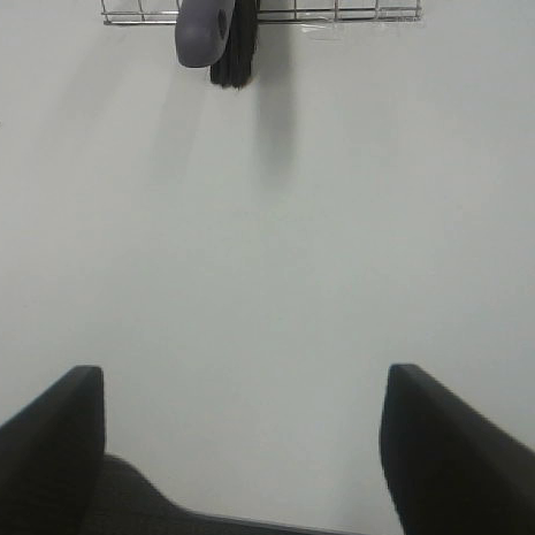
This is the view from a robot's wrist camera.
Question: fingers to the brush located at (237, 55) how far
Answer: Around 0.42 m to the brush located at (237, 55).

